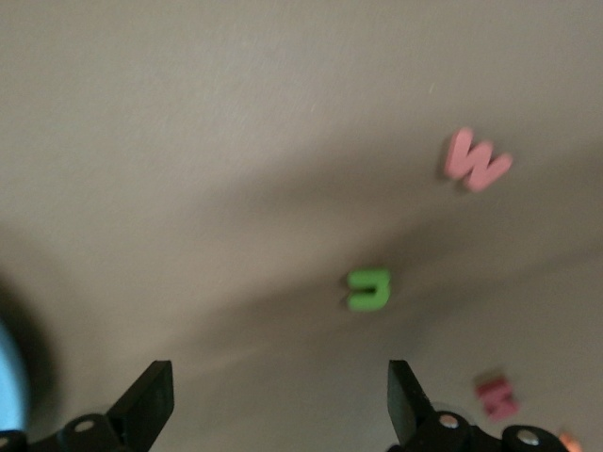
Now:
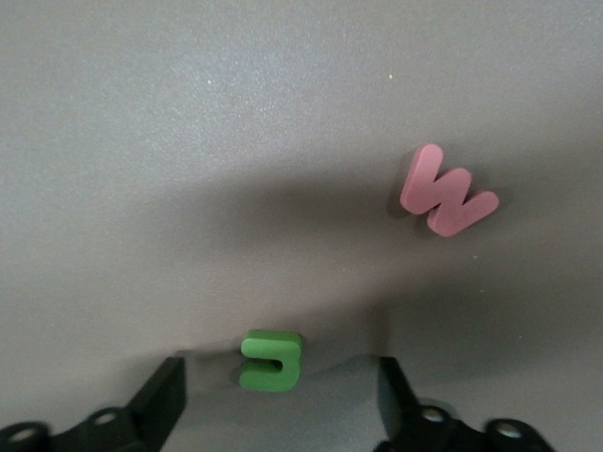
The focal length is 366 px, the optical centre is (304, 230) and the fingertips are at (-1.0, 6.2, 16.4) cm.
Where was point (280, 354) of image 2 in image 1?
[375, 283]
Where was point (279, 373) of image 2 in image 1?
[375, 296]
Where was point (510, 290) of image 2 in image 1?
[524, 222]
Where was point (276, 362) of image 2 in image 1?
[372, 289]
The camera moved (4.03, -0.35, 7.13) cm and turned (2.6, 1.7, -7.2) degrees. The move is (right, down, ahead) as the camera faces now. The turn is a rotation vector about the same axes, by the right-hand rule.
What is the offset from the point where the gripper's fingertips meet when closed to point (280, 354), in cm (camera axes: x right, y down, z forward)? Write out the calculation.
Match in image 1: (375, 283)
Lens distortion: small
With the camera's turn undone = (375, 283) rotated by (-2.6, -1.7, 7.2) degrees = (356, 308)
Disparity in x = 356 - 280 = 76 px
Pixels from centre = 356 - 304 = 52 px
Depth = (focal length * move right - pixels from centre * move ahead) / disparity = (366 * 4.03 - 52 * 7.13) / 76 = (1474.98 - 370.76) / 76 = 1104.22 / 76 = 14.5 cm
Right of the camera = (x - centre x) * depth / focal length = (280 - 304) * 14.5 / 366 = -1.0 cm
Down from the camera = (y - centre y) * depth / focal length = (354 - 230) * 14.5 / 366 = 4.9 cm
From the fingertips = (right, down, depth) - fingertips = (-1.0, 4.9, 14.5) - (-1.0, 6.2, 16.4) = (0.0, -1.3, -1.9) cm
Between the fingers? maybe
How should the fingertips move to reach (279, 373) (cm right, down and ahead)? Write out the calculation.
Match in image 1: (375, 296)
Lens distortion: small
With the camera's turn undone = (375, 296) rotated by (-2.6, -1.7, 7.2) degrees = (355, 321)
Disparity in x = 355 - 279 = 76 px
Pixels from centre = 355 - 304 = 51 px
Depth = (focal length * move right - pixels from centre * move ahead) / disparity = (366 * 4.03 - 51 * 7.13) / 76 = (1474.98 - 363.63) / 76 = 1111.35 / 76 = 14.6 cm
Right of the camera = (x - centre x) * depth / focal length = (279 - 304) * 14.6 / 366 = -1.0 cm
Down from the camera = (y - centre y) * depth / focal length = (373 - 230) * 14.6 / 366 = 5.7 cm
From the fingertips = (right, down, depth) - fingertips = (-1.0, 5.7, 14.6) - (-1.0, 6.2, 16.4) = (0.0, -0.5, -1.8) cm
Between the fingers? yes
